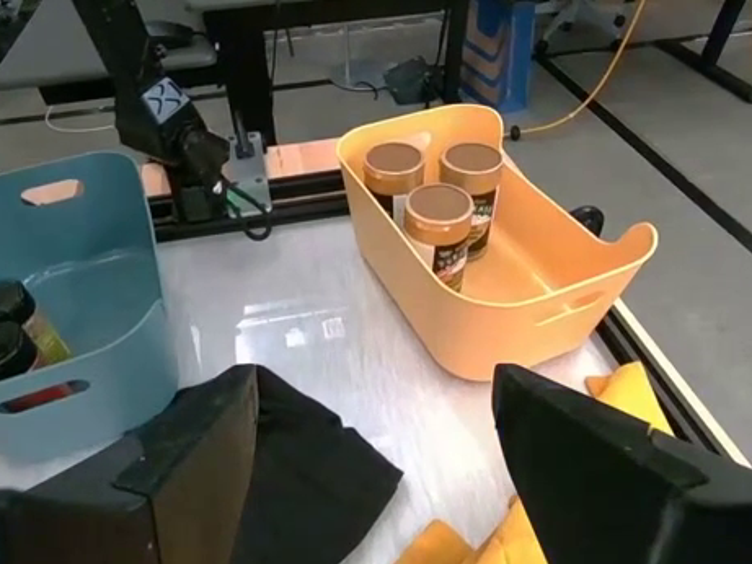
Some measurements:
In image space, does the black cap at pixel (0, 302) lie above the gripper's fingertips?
Yes

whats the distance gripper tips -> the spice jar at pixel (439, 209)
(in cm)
35.8 cm

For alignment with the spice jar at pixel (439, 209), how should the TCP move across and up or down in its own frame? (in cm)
Right: 7.9 cm, then down: 3.4 cm

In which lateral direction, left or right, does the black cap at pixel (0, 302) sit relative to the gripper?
Left

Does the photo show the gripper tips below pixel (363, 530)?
No

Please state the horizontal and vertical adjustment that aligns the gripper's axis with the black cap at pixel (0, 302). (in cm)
Left: 26.0 cm, then down: 8.9 cm

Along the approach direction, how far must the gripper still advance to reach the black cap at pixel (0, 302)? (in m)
0.271 m

